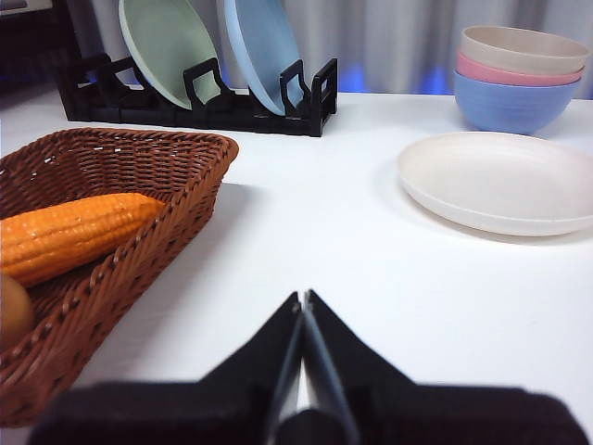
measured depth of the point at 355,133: 58.7 centimeters.
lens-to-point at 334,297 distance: 29.8 centimeters.
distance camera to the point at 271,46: 61.8 centimeters.
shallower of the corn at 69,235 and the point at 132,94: The corn at 69,235.
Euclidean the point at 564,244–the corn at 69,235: 37.5 centimeters.
